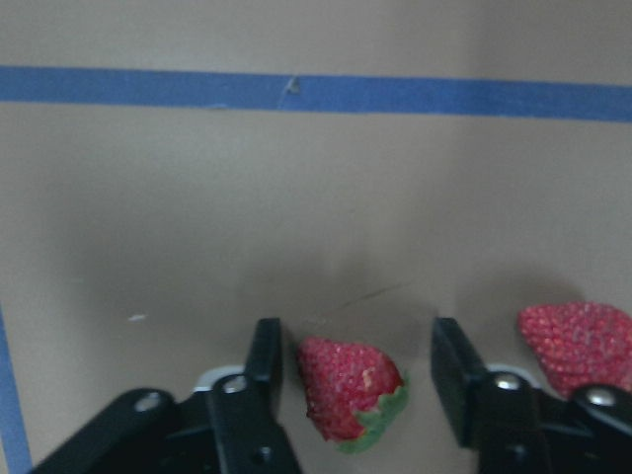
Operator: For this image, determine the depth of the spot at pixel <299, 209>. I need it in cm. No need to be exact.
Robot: 14
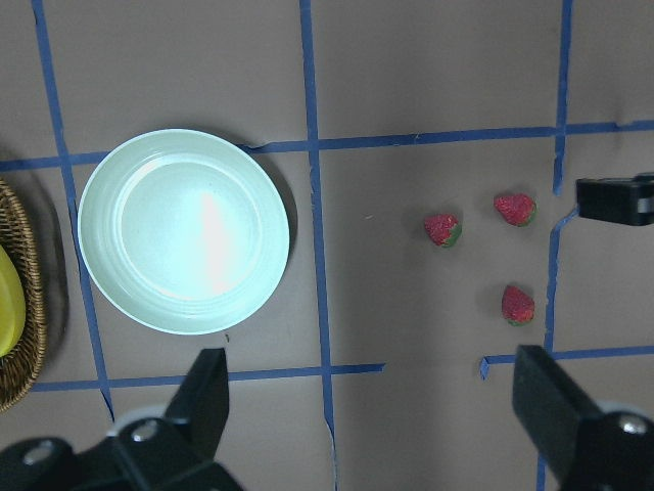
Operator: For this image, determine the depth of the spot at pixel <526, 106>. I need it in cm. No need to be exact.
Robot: 45
